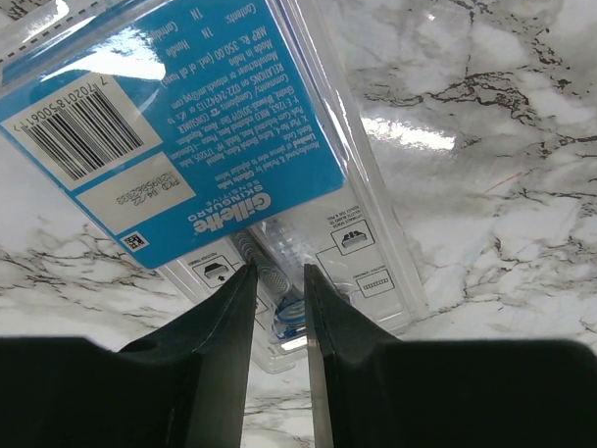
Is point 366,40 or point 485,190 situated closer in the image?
point 366,40

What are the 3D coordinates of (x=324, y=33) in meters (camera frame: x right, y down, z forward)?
(0.008, -0.059, 0.118)

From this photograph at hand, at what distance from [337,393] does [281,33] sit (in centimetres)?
8.5

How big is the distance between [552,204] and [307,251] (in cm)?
11.4

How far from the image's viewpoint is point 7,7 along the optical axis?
0.341ft

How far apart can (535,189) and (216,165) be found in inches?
5.46

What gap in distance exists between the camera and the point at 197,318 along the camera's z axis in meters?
0.091

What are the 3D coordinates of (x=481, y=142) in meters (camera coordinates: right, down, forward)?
(0.072, -0.032, 0.150)

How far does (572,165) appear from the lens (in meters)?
0.162

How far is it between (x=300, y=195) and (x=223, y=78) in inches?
1.74

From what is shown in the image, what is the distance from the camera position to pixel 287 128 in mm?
113

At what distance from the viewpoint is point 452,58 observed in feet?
0.419

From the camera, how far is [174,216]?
127 millimetres

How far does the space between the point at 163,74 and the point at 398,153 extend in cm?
8.9

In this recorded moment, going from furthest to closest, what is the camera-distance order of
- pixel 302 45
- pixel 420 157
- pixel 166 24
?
pixel 420 157 > pixel 302 45 > pixel 166 24

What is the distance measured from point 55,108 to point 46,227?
2.62 inches

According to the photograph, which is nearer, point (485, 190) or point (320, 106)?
point (320, 106)

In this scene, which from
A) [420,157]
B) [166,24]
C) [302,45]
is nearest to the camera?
[166,24]

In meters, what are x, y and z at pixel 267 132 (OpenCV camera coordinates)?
(-0.009, -0.027, 0.113)

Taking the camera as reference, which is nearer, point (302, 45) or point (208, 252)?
point (302, 45)

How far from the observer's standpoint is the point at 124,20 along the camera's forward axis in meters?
0.093

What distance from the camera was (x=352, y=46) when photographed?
12.1cm

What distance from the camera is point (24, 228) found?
148 millimetres
